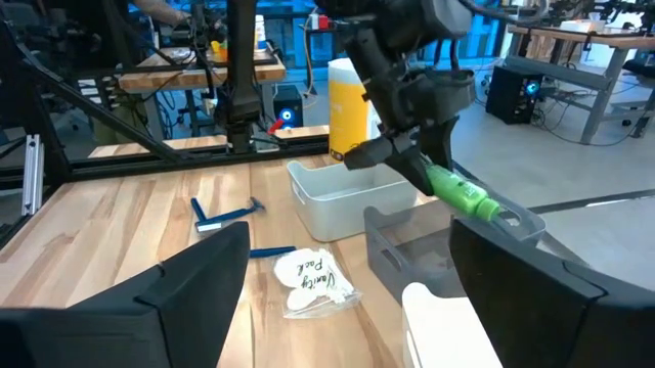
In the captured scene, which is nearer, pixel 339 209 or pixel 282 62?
pixel 339 209

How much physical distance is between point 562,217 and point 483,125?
5.424ft

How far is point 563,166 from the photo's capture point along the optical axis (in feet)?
8.568

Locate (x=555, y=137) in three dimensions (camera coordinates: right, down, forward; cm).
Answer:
(216.8, -42.7, 312.6)

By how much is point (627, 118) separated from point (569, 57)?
30.81 inches

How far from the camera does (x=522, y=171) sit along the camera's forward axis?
2.534 metres

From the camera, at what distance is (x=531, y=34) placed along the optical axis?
3.470 m

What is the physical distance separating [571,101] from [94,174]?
3.842 metres

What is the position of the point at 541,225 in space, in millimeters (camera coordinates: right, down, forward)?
(257, 51, 394)

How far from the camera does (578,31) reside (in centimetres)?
301.7

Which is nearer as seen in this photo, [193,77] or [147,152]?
[147,152]

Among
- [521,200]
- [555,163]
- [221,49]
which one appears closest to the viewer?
[221,49]

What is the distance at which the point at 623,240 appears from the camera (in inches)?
70.95

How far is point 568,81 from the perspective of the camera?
309.2cm

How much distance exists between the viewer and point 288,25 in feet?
15.043

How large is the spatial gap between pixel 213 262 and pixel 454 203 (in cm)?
34.4

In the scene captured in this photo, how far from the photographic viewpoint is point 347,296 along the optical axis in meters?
0.401

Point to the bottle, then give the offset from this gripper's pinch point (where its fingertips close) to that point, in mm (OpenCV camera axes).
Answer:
(461, 194), offset (139, -5, 259)
